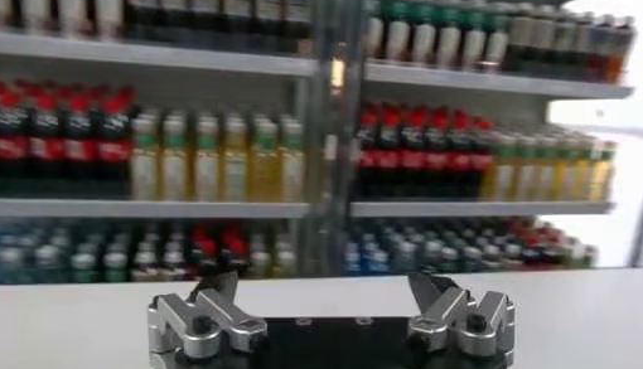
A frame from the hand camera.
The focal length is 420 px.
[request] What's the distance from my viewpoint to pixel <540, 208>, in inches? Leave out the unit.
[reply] 49.5
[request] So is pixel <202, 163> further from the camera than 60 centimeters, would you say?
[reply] Yes.
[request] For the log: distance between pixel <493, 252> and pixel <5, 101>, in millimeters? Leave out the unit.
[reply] 1328
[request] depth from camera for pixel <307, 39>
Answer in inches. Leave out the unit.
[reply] 40.9
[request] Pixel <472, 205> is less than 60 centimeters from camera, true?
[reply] No.
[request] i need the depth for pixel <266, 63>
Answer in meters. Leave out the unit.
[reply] 0.979
